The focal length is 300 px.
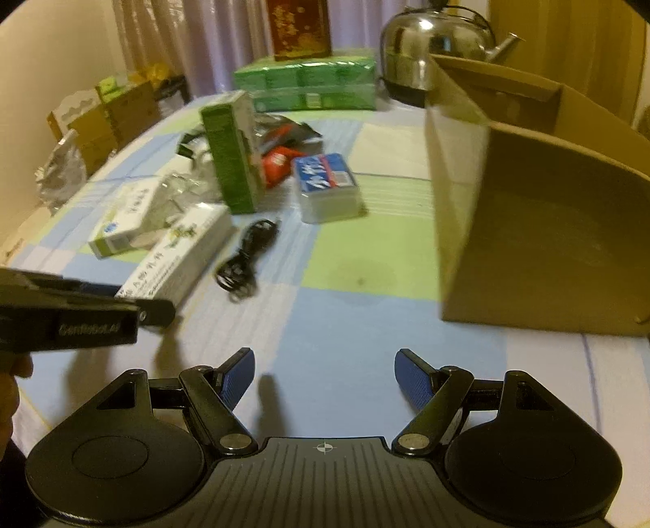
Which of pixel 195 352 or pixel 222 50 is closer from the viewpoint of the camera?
pixel 195 352

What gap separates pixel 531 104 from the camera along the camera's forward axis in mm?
301

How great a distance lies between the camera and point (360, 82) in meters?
0.438

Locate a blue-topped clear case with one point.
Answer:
(327, 188)

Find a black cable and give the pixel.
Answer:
(245, 260)

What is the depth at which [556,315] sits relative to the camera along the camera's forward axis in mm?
157

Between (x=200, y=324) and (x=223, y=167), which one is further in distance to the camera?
(x=223, y=167)

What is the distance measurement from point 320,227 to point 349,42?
1.423m

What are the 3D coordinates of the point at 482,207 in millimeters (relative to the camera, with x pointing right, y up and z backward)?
(72, 34, -122)

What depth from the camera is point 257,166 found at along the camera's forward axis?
285 mm

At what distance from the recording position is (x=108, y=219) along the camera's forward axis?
270 mm

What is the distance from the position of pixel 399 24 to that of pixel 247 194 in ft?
1.625

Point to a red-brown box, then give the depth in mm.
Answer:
(298,29), 415 mm

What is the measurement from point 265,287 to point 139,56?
6.742 feet

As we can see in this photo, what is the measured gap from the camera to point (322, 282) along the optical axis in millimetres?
220

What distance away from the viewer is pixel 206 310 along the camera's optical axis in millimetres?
210

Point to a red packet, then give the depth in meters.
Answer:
[278,164], 0.320 meters

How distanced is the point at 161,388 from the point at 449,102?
225mm

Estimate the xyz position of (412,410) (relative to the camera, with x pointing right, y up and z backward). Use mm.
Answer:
(48, -71, -152)

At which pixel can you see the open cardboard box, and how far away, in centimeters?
(528,202), 11.2 centimeters

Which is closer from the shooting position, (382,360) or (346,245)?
(382,360)

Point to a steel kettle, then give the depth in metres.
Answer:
(434, 48), 0.412 metres

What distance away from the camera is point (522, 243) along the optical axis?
0.128 metres
